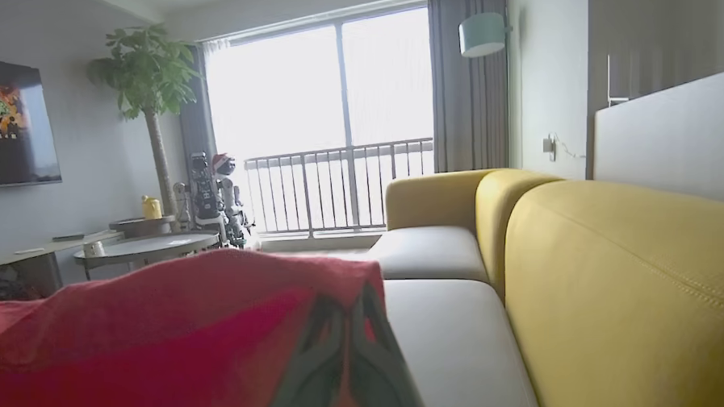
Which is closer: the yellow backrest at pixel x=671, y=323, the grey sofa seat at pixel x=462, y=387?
yellow backrest

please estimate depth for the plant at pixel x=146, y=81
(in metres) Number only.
2.95

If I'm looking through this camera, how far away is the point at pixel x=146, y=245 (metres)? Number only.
2.24

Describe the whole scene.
A living room has a yellow and grey sofa on the right and a large bright window with a railing at the back. A tall leafy plant, a low table and a wall-mounted screen are on the left. Red cloth fills the lower left of the view, with dark gripper fingers at the bottom touching it.

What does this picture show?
It shows a gripper at a piece of red cloth beside a yellow and grey sofa in a bright living room.

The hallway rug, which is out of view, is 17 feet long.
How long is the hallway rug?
17 feet

